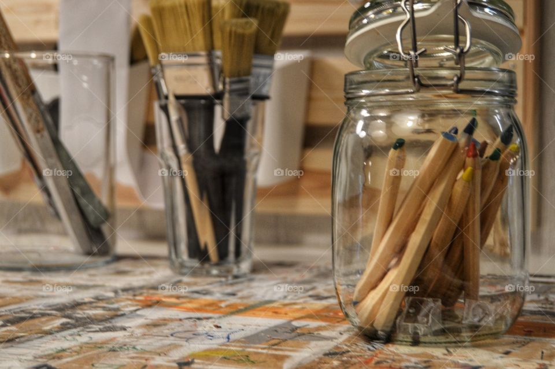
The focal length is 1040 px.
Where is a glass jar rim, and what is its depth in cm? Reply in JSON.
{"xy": [432, 79], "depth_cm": 51.1}
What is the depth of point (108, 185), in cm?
72.5
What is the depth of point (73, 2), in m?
0.811
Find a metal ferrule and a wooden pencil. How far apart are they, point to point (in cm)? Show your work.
Metal ferrule: at (189, 73), depth: about 65.9 cm
Wooden pencil: at (418, 242), depth: about 50.4 cm
Gap across the image: about 15.8 cm
Depth gap = 65.9 - 50.4 = 15.5 cm
Distance = sqrt(gap across the image^2 + depth gap^2) = sqrt(15.8^2 + 15.5^2) = 22.1 cm
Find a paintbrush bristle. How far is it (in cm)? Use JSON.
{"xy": [237, 46], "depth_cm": 65.0}
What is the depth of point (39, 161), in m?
0.693
